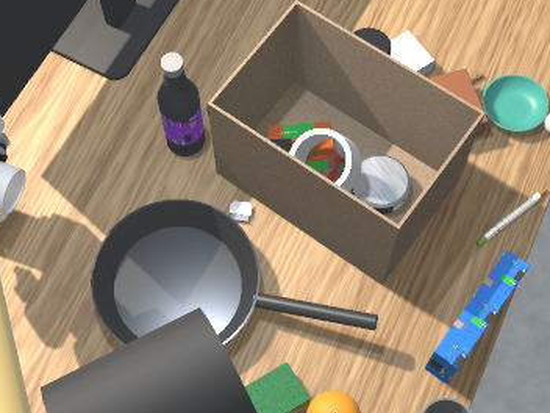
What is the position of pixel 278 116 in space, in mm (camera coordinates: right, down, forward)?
(5, -140, 1561)

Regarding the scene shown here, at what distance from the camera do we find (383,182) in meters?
1.480

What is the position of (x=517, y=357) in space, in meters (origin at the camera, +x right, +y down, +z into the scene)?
(0.528, 0.328, 2.251)

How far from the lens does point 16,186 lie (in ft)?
4.701

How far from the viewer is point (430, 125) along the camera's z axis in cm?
142.6

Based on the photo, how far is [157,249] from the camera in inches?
58.10

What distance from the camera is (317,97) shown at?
1574 millimetres

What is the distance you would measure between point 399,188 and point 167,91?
365 millimetres

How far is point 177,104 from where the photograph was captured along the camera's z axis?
55.00 inches

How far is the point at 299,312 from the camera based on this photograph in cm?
138.9

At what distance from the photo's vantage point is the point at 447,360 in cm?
132.1
